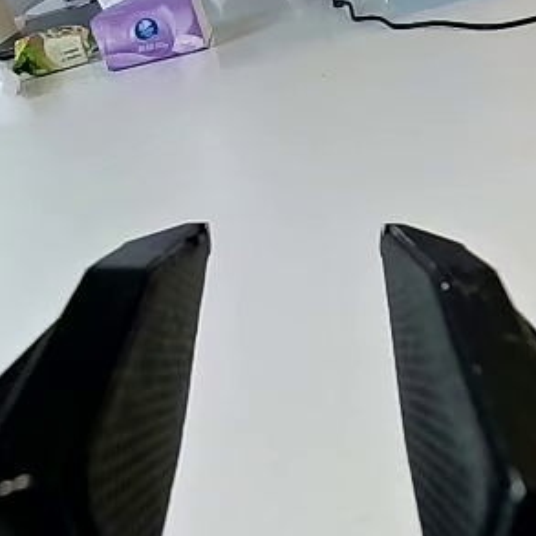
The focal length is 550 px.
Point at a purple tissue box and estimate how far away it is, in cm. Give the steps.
Pixel: (158, 24)
Edges: (98, 39), (203, 13)
Size in pixels = sqrt((203 - 98)^2 + (39 - 13)^2) = 108 px
Real size ≈ 12.7 cm
Depth = focal length * real size / size in pixels = 550 * 12.7 / 108 = 64.7 cm
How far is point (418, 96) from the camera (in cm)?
39.9
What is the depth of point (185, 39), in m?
0.661
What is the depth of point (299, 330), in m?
0.217
